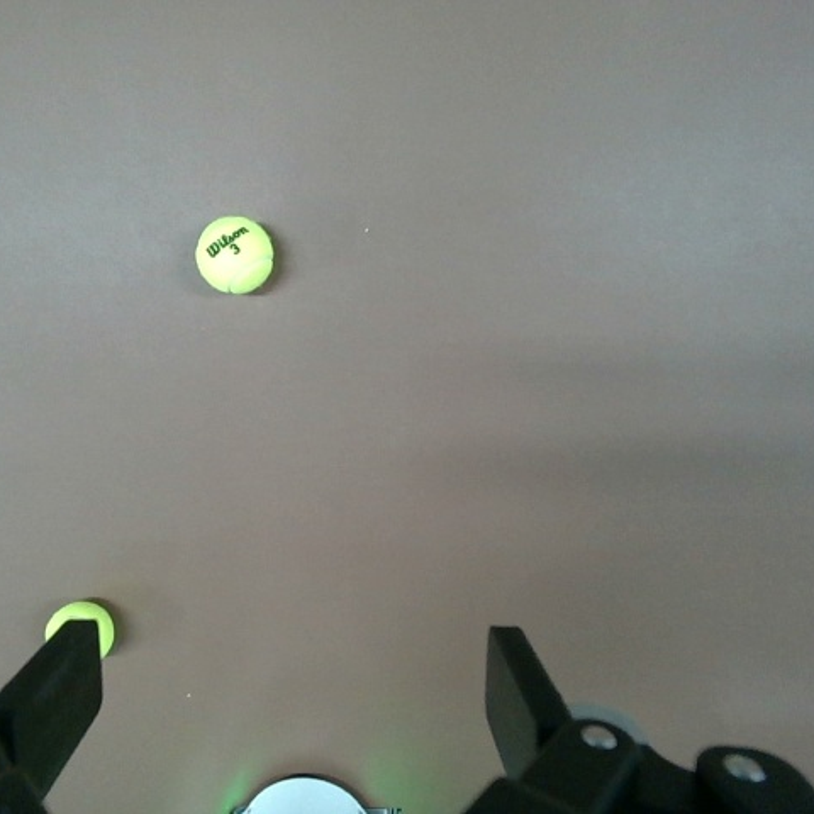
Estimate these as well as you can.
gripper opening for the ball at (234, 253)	0.065 meters
